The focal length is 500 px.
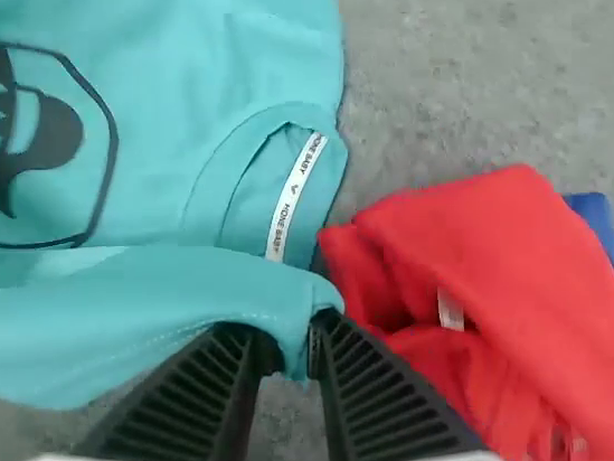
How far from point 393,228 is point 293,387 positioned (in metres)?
0.100

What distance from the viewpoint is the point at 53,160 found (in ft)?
0.783

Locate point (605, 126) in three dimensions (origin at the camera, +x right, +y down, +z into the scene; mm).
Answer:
(222, -77, 366)

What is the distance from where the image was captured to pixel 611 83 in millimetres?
376

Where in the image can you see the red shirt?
[489, 294]

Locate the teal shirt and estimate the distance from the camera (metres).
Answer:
(131,129), 0.250 metres

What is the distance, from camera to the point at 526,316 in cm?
23.4

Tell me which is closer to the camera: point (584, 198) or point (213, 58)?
point (213, 58)

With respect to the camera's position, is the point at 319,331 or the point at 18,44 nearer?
the point at 319,331

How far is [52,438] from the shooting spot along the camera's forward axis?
0.234 meters

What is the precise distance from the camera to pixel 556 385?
0.225 m

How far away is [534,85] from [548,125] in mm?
31

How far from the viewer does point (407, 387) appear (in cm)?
9.7

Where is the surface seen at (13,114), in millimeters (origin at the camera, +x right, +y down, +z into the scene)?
(-134, -53, 238)

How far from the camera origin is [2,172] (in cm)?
23.4

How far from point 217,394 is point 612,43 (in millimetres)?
424

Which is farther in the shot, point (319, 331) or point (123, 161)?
point (123, 161)

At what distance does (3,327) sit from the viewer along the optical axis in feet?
0.409

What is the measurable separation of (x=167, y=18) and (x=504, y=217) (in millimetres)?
203
